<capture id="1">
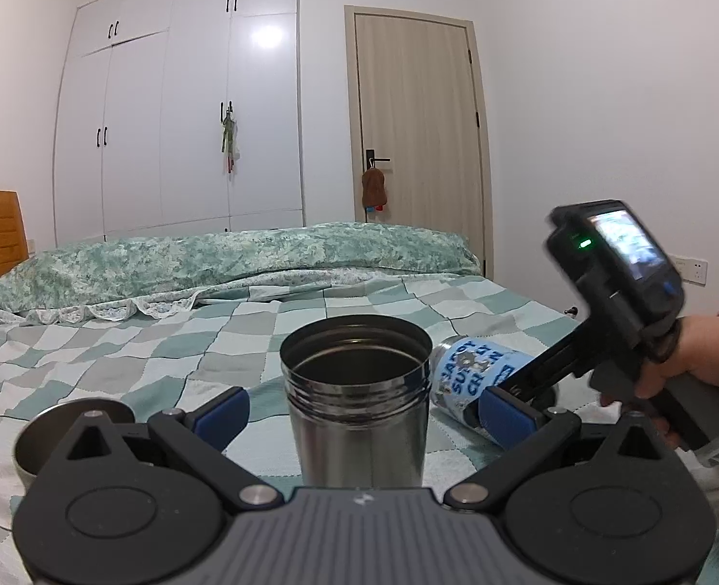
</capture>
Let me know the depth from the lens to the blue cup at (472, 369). Looks like 0.293 metres.
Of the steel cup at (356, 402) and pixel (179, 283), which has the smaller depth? Closer: the steel cup at (356, 402)
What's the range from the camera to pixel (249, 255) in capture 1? The depth is 0.918 metres.
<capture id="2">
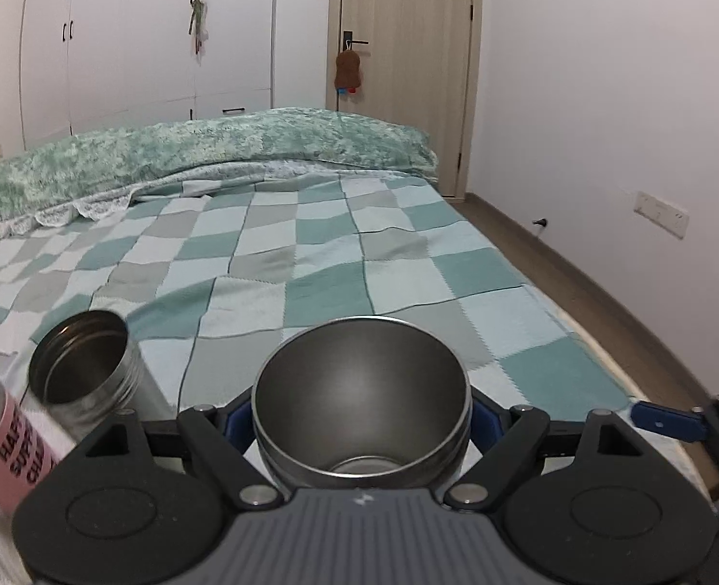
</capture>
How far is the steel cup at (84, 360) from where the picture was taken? That's 0.154 metres.
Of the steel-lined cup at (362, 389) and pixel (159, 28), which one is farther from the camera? The more distant is pixel (159, 28).
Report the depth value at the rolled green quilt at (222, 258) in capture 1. Depth: 0.912 metres.
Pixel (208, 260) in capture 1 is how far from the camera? The depth is 0.911 metres.
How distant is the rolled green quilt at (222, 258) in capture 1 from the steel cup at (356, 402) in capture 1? Approximately 0.879 metres.
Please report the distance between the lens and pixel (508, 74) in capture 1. 1.811 metres.
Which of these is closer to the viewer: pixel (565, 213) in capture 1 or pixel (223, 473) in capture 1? Should be pixel (223, 473) in capture 1.
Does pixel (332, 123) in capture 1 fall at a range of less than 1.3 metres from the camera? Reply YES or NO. NO
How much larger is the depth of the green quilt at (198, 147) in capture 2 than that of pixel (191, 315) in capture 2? 0.404 metres more distance.
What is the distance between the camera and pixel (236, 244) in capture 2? Estimated at 0.550 metres.
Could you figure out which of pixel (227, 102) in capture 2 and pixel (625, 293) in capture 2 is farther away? Looks like pixel (227, 102) in capture 2.
